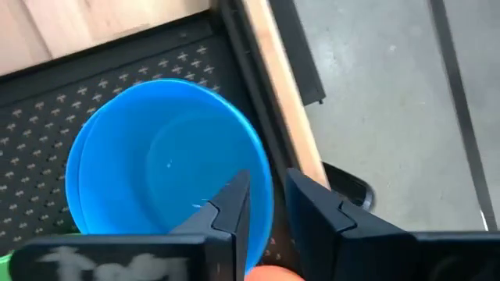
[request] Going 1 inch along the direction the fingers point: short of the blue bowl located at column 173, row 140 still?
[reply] yes
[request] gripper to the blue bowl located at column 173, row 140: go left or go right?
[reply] Left.
